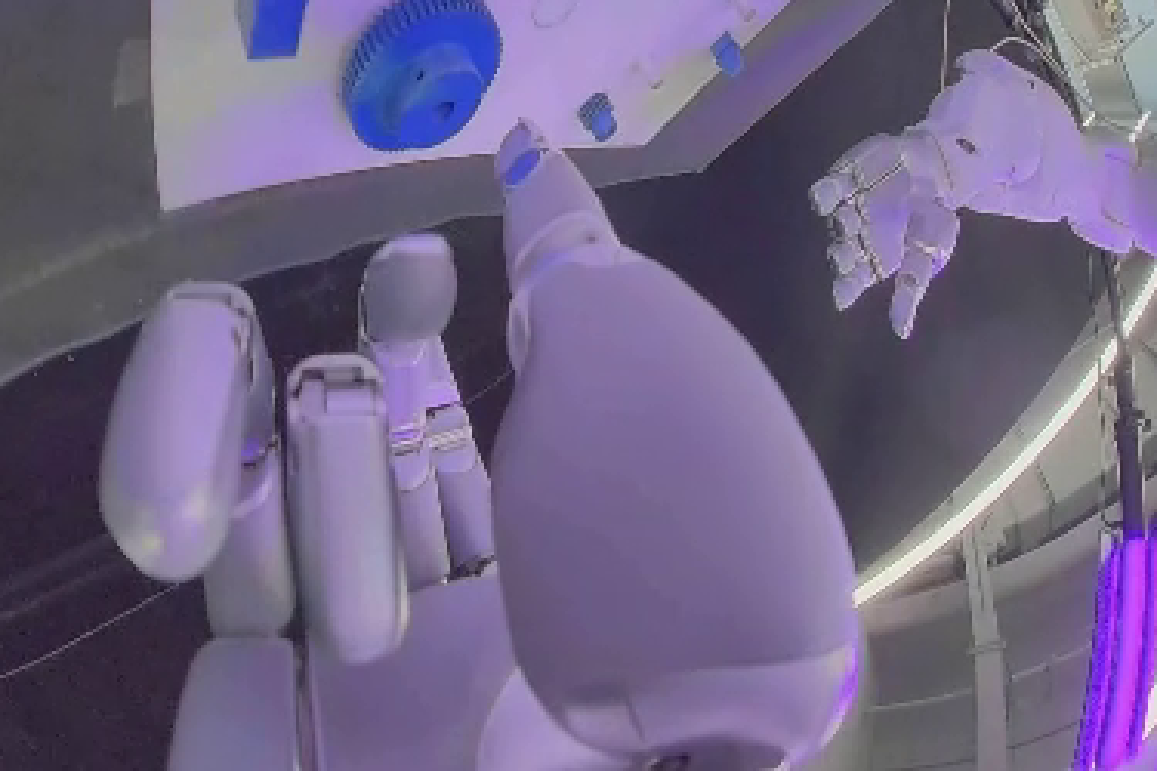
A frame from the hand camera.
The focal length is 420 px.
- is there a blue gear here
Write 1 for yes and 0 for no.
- 1
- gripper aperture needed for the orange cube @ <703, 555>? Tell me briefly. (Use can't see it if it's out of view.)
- can't see it
